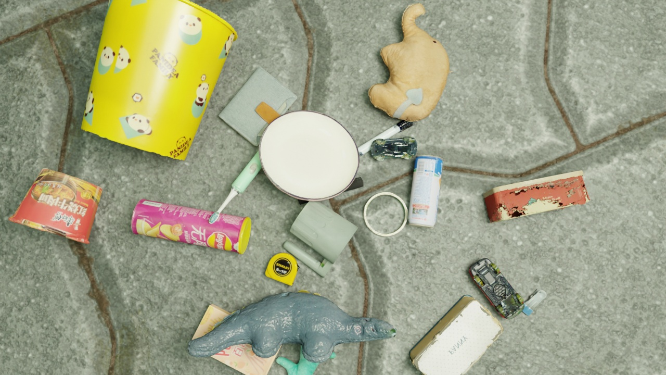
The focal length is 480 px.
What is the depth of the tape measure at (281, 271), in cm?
91.5
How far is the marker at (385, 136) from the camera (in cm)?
94.3
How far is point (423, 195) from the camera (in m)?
0.886
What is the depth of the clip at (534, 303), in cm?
90.7
